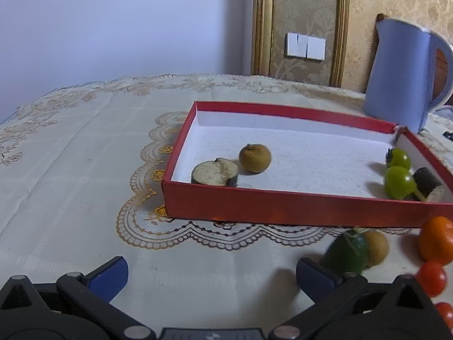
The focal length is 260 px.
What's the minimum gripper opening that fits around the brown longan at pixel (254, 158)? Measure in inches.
1.2 in

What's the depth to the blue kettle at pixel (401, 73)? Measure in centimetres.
34.3 cm

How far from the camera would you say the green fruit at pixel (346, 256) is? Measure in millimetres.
131 mm

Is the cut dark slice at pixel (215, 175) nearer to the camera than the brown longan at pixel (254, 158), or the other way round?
the cut dark slice

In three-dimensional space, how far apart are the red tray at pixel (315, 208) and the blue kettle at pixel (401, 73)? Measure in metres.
0.412 m

